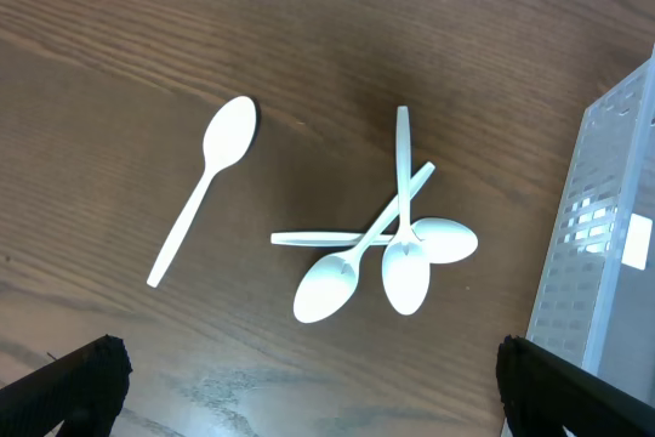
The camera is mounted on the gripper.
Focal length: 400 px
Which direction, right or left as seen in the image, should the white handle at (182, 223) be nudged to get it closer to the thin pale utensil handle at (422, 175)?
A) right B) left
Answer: A) right
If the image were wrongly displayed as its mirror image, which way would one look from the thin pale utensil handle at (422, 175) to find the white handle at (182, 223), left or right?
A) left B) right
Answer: B) right
